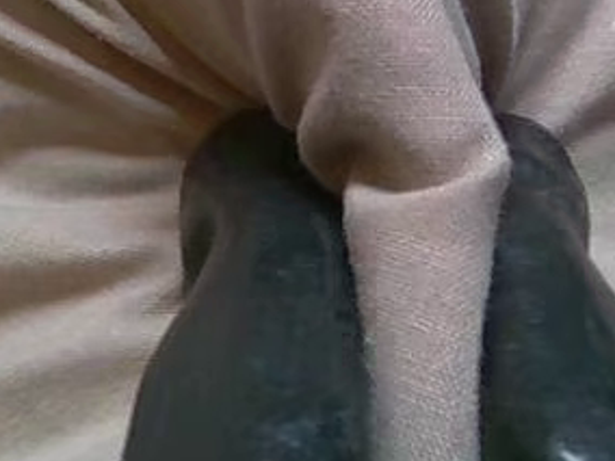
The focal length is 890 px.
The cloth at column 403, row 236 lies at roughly 64 mm from the camera.
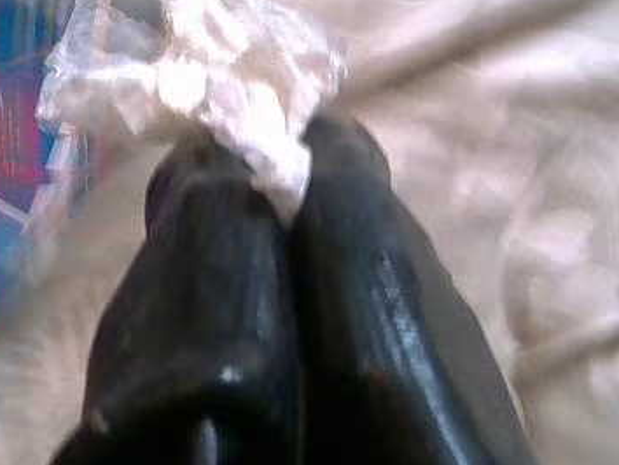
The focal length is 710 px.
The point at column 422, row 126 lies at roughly 226 mm from the camera.
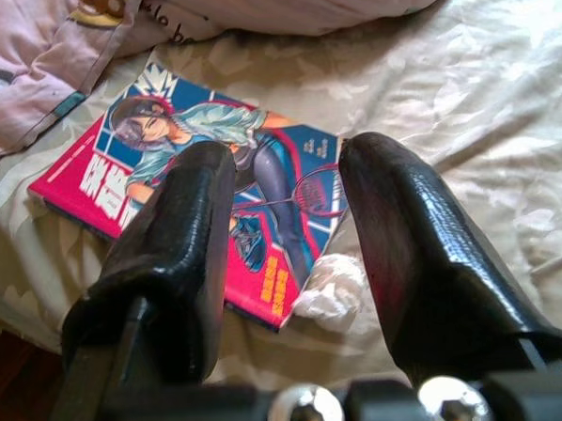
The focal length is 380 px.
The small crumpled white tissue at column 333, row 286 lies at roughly 226 mm from the camera.
